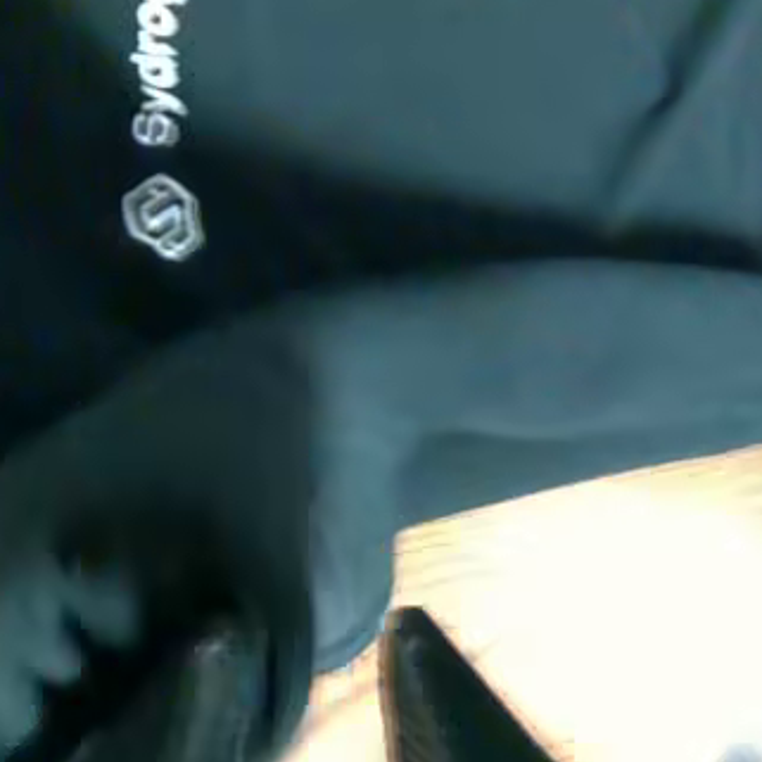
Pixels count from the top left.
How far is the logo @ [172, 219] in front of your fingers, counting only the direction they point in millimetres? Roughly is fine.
144 millimeters
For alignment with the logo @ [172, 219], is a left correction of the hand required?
Yes
